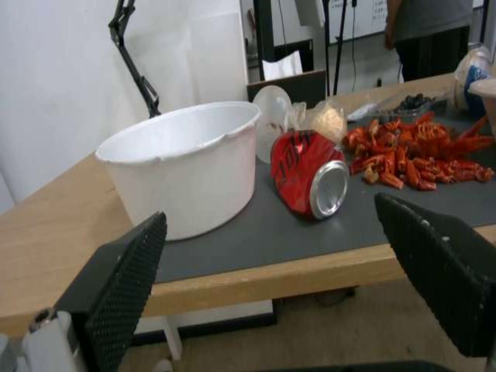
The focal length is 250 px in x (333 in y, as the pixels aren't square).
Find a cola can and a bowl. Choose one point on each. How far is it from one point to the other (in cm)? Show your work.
Cola can: at (295, 172), depth ≈ 36.9 cm
Bowl: at (183, 163), depth ≈ 28.2 cm
Offset across the image ≈ 14.3 cm
Depth offset = 36.9 - 28.2 = 8.7 cm
Distance = sqrt(offset across the image^2 + depth offset^2) = sqrt(14.3^2 + 8.7^2) = 16.7 cm
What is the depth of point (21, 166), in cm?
93.5
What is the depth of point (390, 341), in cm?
102.3
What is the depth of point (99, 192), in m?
0.518
